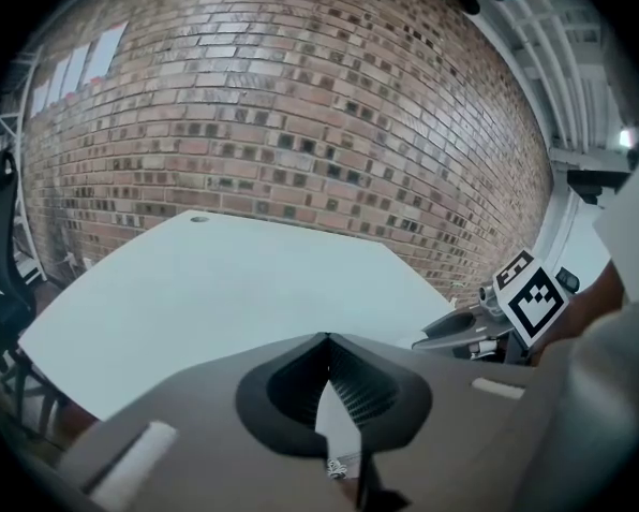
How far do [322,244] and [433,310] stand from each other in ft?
1.17

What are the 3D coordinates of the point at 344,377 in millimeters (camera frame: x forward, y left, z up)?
(78, -14, -68)

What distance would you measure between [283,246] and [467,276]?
1.44 metres

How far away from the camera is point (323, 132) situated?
0.47 metres

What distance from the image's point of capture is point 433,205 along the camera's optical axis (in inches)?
26.61

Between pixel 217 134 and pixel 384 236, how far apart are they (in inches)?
30.38

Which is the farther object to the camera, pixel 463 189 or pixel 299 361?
pixel 463 189

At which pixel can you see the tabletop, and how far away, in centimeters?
(231,292), 23.2 centimeters

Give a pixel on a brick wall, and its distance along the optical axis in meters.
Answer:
[303, 120], 0.445 meters

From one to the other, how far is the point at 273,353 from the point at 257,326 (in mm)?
143

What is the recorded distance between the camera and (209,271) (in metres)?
0.26

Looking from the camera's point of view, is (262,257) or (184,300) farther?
(262,257)

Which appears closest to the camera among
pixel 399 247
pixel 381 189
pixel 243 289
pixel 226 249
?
pixel 243 289

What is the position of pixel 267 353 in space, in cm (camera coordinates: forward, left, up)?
(7.1, 2.6, -4.8)

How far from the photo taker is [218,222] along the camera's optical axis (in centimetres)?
45.9

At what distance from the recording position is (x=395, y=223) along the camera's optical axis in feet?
2.25

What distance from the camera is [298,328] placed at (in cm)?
20.8

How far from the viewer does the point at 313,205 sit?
1.929 ft

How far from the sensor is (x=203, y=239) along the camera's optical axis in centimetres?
34.5
